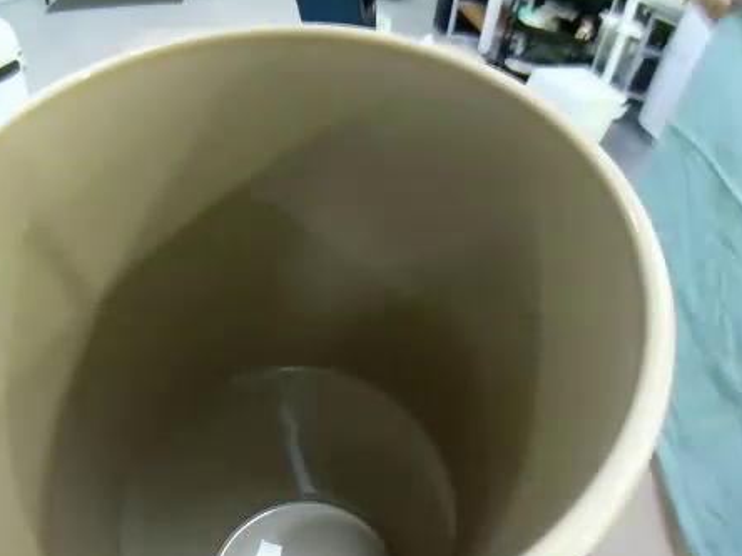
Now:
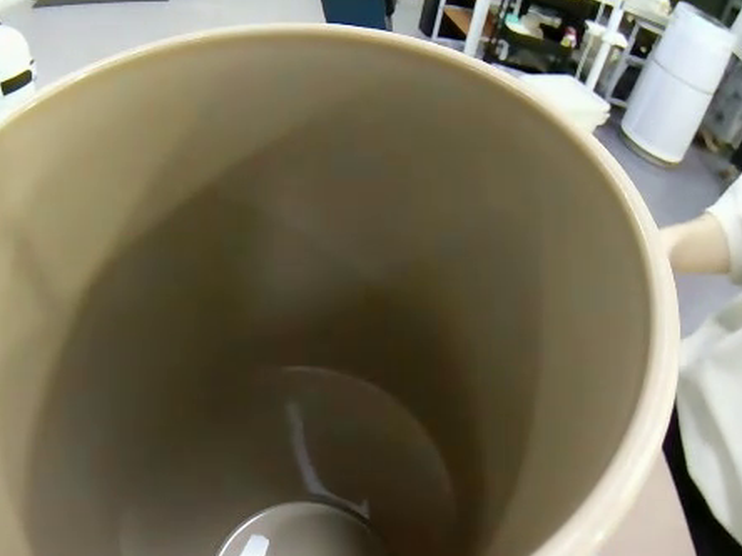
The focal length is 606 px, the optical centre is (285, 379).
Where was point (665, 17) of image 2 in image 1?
[680, 8]
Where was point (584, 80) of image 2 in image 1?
[600, 74]
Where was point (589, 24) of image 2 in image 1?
[603, 16]
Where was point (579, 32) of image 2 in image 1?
[594, 24]
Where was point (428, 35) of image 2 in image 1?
[443, 32]
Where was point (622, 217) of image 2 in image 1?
on the gripper
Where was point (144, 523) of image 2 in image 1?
moved
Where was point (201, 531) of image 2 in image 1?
moved
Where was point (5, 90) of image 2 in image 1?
out of view
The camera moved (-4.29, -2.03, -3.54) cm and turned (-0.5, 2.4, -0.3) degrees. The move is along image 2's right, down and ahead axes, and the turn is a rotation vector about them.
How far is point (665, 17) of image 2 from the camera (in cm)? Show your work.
Match in image 1: (680, 8)
Lens distortion: too large to triangulate
Depth by eye ≈ 226.1 cm
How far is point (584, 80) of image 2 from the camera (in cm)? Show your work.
Match in image 1: (600, 74)
Lens distortion: too large to triangulate
Depth by eye ≈ 258.0 cm
